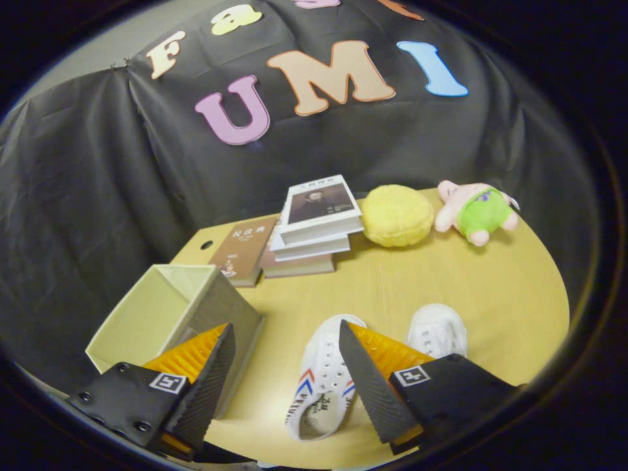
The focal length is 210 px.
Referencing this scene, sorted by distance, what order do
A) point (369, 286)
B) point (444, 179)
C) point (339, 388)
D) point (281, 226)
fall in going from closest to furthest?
1. point (339, 388)
2. point (369, 286)
3. point (281, 226)
4. point (444, 179)

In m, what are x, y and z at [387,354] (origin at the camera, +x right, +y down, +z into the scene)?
(0.042, 0.071, 0.093)

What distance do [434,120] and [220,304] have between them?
83.8cm

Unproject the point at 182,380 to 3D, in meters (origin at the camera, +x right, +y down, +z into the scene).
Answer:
(-0.051, 0.068, 0.054)

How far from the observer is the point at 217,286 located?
0.27 metres

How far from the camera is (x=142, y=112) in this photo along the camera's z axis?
24.21 inches

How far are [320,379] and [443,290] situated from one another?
0.26 m

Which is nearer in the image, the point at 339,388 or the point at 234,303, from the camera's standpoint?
the point at 339,388

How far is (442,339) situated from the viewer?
200mm

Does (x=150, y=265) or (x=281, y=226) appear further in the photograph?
(x=150, y=265)

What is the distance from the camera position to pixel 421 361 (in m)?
0.08

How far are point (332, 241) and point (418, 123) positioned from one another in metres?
0.58

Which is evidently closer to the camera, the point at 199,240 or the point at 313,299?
the point at 313,299

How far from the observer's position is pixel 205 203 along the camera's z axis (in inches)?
38.10

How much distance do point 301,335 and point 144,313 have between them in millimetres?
301

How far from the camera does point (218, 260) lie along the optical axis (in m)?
0.53

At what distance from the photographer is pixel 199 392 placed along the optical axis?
56 millimetres

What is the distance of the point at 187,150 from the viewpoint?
79.0 centimetres

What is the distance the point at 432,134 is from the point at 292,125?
0.50 meters

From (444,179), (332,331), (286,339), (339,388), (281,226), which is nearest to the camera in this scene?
(339,388)

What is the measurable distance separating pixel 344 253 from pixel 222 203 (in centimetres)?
74.6

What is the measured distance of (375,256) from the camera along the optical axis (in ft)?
1.46

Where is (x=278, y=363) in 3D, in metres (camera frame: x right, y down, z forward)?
(-0.051, 0.236, 0.284)
